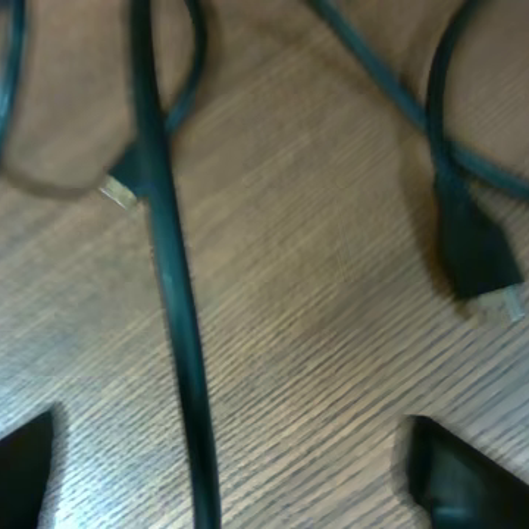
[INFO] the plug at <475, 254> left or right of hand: Right
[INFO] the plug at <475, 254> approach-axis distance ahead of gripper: 69 millimetres
